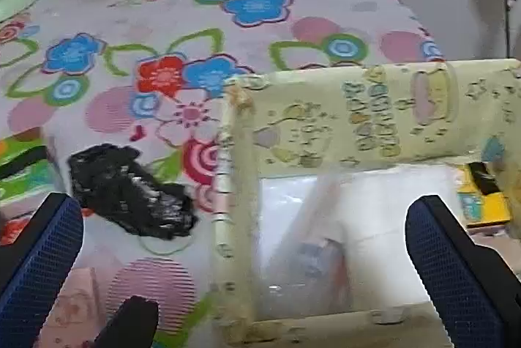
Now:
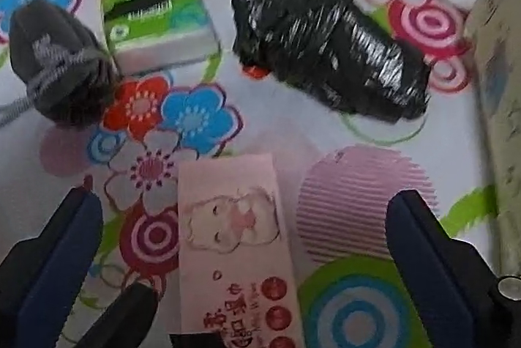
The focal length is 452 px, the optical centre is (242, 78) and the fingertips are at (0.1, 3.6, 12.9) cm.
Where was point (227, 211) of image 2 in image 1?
[63, 304]
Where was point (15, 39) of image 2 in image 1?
out of view
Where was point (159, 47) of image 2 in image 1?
[24, 200]
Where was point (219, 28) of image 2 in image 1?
[65, 180]
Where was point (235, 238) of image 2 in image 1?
[67, 319]
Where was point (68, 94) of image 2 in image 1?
out of view
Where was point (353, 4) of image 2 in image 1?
[136, 164]
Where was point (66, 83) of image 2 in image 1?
out of view
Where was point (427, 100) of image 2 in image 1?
[190, 224]
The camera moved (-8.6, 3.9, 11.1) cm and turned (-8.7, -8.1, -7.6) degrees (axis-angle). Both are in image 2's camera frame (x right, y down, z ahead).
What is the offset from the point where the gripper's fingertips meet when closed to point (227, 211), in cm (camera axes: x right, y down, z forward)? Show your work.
Same point in image 1: (63, 304)
Lens distortion: too large to triangulate
Depth by eye: about 16.5 cm
Right of the camera: about -0.6 cm
Down from the camera: about 5.0 cm
Offset = (right, down, depth) - fingertips = (-0.6, 5.0, 16.5) - (0.1, 3.6, 12.9) = (-0.7, 1.4, 3.6) cm
Between the fingers? no
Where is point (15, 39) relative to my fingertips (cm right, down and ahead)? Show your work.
Same point in image 1: out of view, so can't triangulate
Depth by eye: about 18.6 cm
Right of the camera: about -10.3 cm
Down from the camera: about -1.7 cm
Offset = (right, down, depth) - fingertips = (-10.3, -1.7, 18.6) - (0.1, 3.6, 12.9) = (-10.4, -5.3, 5.7) cm
Between the fingers? no
